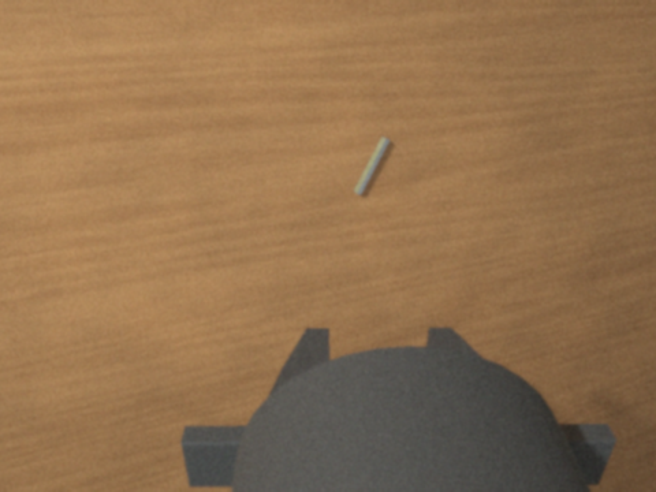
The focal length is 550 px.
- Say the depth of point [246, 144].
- Roughly 299 mm.
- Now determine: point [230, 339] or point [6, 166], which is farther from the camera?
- Probably point [230, 339].
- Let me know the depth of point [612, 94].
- Around 383 mm.
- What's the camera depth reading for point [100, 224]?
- It's about 290 mm away.
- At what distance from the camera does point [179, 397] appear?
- I'd say 368 mm.
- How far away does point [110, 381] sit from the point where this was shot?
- It's roughly 341 mm from the lens.
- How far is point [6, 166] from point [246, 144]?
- Just about 116 mm.
